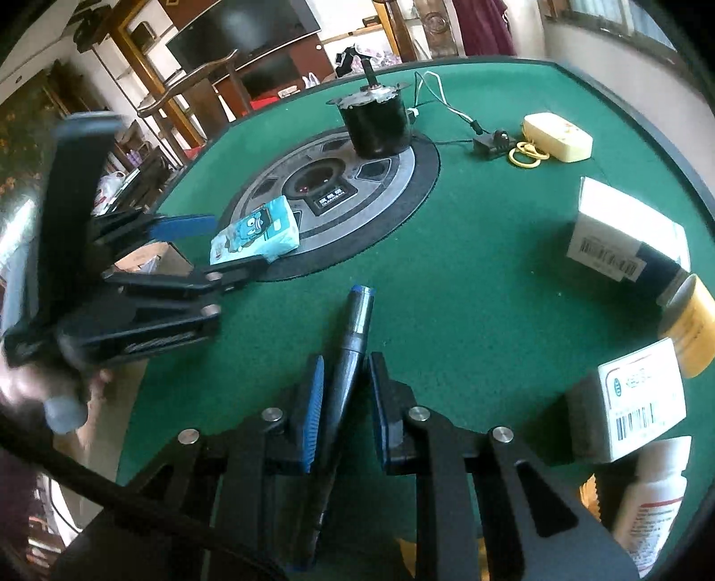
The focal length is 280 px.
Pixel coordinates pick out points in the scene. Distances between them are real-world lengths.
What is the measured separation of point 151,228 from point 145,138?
3.455m

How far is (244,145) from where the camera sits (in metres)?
0.413

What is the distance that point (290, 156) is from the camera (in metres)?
0.299

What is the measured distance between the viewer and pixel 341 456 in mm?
110

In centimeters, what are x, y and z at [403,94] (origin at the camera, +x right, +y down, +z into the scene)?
(8.3, -28.4, 31.0)

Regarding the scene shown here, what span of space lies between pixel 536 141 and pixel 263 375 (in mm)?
270

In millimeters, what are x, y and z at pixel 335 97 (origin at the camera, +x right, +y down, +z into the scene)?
(-16, -349, 397)

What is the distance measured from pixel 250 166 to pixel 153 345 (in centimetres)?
30.2

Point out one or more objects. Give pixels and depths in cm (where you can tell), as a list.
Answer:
- yellow case (559, 136)
- dark marker (353, 340): 12.9 cm
- black can-shaped motor (376, 125): 20.0 cm
- white bottle (648, 501)
- green table (469, 277): 13.5 cm
- cardboard box (166, 259): 22.1 cm

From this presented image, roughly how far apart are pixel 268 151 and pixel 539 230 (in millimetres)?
348

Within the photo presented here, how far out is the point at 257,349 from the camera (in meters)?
0.160

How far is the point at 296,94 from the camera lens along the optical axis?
515 millimetres

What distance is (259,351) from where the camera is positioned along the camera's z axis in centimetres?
15.9

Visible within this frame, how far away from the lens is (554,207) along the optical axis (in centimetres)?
13.5

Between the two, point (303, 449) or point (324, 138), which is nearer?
point (303, 449)

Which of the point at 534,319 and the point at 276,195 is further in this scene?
the point at 276,195

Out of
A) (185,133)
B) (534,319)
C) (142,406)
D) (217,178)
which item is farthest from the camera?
(185,133)

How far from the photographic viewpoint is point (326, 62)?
1.503m
